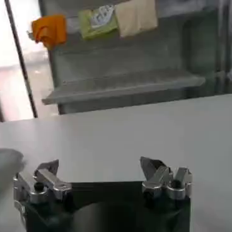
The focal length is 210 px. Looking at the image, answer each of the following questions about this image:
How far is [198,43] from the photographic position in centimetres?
133.8

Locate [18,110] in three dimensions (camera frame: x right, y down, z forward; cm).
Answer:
(-90.7, -5.0, 186.2)

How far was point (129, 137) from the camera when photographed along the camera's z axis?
446 mm

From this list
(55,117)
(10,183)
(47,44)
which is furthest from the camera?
(47,44)

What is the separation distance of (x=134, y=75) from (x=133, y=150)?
3.533ft

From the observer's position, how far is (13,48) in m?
1.686

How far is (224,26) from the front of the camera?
3.194 feet

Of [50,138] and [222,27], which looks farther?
[222,27]

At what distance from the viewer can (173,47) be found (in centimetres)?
144.6

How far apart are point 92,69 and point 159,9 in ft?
2.000

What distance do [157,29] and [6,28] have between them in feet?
3.942

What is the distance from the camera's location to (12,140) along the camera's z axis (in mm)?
499

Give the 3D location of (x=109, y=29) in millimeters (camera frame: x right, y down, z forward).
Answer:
(-32, -432, 1052)

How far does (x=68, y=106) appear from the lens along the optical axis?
154.0cm

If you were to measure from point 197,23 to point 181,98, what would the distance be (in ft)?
1.582

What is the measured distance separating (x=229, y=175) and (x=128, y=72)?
4.168ft

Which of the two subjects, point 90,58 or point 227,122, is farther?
point 90,58

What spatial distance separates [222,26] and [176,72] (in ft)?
1.412

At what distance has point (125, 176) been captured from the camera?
1.044ft

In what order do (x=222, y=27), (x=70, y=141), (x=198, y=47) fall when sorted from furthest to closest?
(x=198, y=47)
(x=222, y=27)
(x=70, y=141)

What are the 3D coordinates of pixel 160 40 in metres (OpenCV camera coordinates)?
(0.292, -0.501, 1.432)

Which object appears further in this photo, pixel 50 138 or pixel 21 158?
pixel 50 138

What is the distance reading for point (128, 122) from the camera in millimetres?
524
